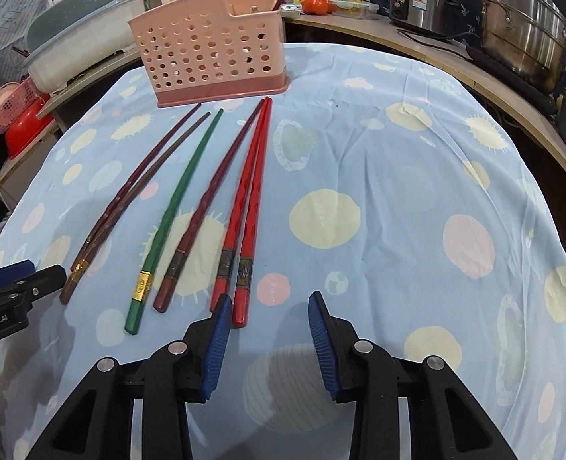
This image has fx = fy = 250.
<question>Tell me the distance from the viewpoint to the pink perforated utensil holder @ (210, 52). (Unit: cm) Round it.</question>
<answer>22</answer>
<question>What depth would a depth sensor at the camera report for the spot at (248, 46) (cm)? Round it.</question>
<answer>22</answer>
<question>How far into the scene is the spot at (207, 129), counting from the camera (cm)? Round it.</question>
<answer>23</answer>
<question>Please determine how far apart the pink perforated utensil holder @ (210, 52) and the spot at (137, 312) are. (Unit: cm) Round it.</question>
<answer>28</answer>
